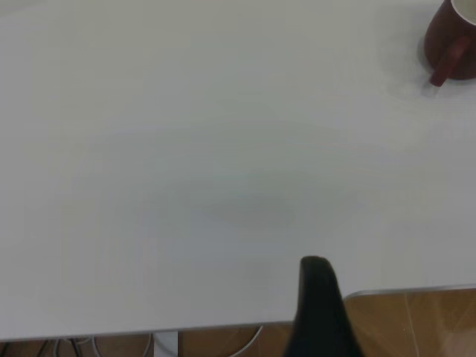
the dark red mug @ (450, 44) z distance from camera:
0.511 meters
